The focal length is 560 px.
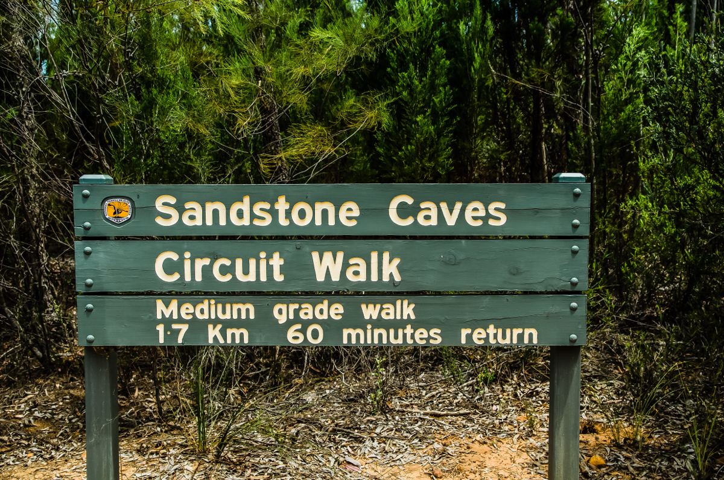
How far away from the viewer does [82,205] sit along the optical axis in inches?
90.3

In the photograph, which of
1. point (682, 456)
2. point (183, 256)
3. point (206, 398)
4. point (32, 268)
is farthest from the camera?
point (32, 268)

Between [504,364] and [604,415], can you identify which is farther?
[504,364]

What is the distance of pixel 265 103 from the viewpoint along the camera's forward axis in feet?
14.7

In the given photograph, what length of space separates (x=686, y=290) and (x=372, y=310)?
3510 millimetres

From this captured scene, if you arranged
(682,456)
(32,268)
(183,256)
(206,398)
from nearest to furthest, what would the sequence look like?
(183,256) → (682,456) → (206,398) → (32,268)

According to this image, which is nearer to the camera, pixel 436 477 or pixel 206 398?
pixel 436 477

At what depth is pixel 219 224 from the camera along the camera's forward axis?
2330 mm

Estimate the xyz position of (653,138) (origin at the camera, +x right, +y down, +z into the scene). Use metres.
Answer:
(1.99, -0.69, 3.79)

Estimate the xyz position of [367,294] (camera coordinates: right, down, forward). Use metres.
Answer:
(0.02, 0.23, 2.36)

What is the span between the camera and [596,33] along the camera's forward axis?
5.26 m

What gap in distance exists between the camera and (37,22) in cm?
407

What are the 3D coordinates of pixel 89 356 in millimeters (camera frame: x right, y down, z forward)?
(-1164, 498, 2379)

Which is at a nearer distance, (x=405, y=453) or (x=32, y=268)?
(x=405, y=453)

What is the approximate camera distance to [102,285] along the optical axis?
2.34 meters

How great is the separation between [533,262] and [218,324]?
1.34m

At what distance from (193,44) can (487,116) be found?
2857 millimetres

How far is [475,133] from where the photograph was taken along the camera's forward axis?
16.3 ft

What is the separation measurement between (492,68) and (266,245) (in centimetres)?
332

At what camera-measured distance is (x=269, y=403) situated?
4.27 m

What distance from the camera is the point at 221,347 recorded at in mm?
4500

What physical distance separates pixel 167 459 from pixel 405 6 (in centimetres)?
385

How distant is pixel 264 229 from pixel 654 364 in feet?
10.3
